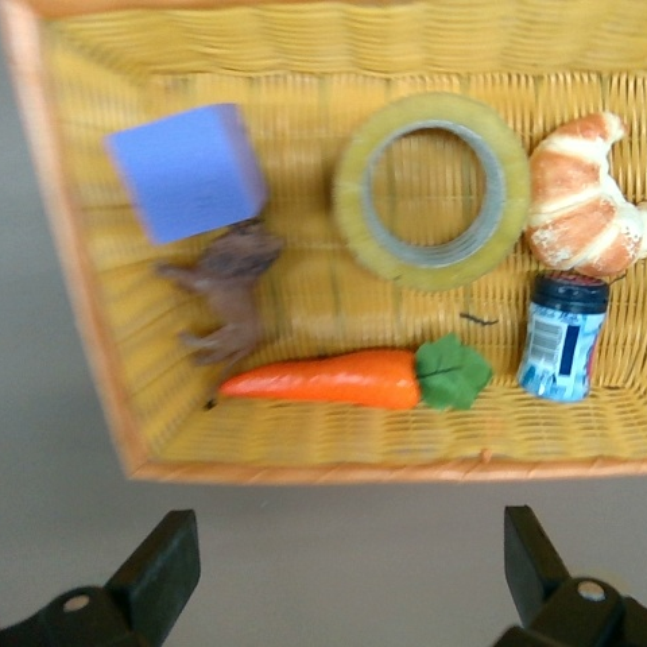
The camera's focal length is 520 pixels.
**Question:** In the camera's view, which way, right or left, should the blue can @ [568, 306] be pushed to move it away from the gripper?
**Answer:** right

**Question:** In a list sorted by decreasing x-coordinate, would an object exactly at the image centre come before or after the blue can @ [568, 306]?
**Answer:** after

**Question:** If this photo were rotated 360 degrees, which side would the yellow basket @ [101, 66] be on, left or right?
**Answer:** left

